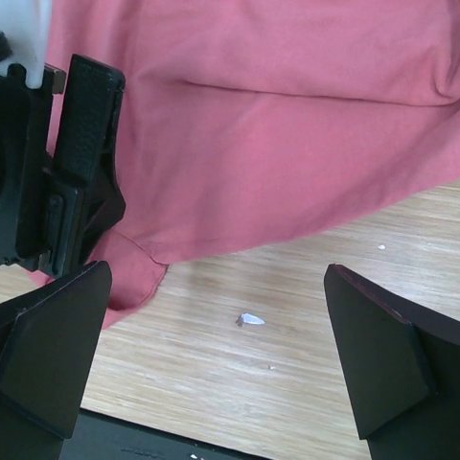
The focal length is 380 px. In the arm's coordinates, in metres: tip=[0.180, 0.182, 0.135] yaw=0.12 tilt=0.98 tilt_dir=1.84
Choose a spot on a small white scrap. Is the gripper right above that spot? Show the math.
Small white scrap: at (249, 319)
Going straight down, the gripper lands at: (254, 270)
Gap right in the picture ≈ -0.003 m
Gap up in the picture ≈ -0.036 m
Picture right, in the arm's axes = (cos(yaw), sin(yaw)) = (cos(0.12), sin(0.12)) = (0.993, 0.120)
Picture up, in the arm's axes = (-sin(yaw), cos(yaw)) = (-0.120, 0.993)
Move = gap right × picture right + gap up × picture up = -0.003 × (0.993, 0.120) + (-0.036) × (-0.120, 0.993) = (0.001, -0.036) m
Goal = tip + move = (0.180, 0.182) + (0.001, -0.036) = (0.181, 0.146) m
Length of the move = √(0.001² + (-0.036)²) = 0.036 m
Lined up (within 0.02 m)? 0.036 ≥ 0.02, so no
